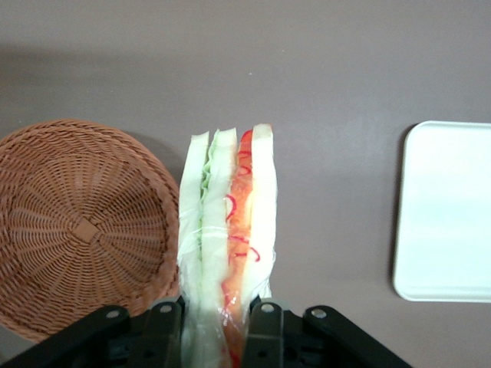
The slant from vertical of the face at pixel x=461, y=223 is 90°.
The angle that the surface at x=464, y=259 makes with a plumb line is 90°.
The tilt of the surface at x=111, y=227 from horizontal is 1°.
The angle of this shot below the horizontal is 85°.
